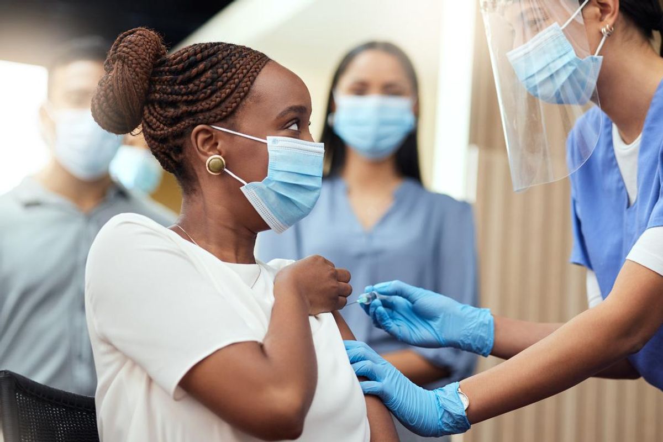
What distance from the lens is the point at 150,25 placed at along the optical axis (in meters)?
4.84

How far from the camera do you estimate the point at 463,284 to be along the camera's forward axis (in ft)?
7.42

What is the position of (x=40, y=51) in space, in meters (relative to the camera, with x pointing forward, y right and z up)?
(4.63, -1.83, 1.06)

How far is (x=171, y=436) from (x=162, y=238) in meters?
0.28

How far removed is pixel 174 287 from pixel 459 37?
9.38 ft

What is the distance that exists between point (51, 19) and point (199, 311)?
13.7 ft

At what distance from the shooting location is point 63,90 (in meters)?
2.56

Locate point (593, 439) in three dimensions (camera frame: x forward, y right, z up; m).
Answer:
(3.46, 1.22, -1.02)

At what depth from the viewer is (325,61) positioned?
4637mm

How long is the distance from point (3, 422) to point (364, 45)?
1.79 metres

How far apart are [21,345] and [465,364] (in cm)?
134

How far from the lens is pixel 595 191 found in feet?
5.89

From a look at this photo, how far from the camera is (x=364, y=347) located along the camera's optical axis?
1338 millimetres

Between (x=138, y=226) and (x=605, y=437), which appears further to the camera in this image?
(x=605, y=437)

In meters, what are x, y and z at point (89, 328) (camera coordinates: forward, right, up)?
(1.11, -0.36, -0.16)

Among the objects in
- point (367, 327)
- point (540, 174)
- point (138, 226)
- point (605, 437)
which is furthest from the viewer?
point (605, 437)

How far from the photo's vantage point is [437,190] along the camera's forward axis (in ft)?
11.7

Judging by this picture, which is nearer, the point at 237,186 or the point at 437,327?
the point at 237,186

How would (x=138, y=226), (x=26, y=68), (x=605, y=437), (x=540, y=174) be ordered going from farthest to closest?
(x=26, y=68) → (x=605, y=437) → (x=540, y=174) → (x=138, y=226)

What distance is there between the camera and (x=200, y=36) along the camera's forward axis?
4969mm

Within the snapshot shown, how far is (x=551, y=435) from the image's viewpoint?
134 inches

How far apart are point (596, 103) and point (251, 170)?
0.81m

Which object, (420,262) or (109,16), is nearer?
(420,262)
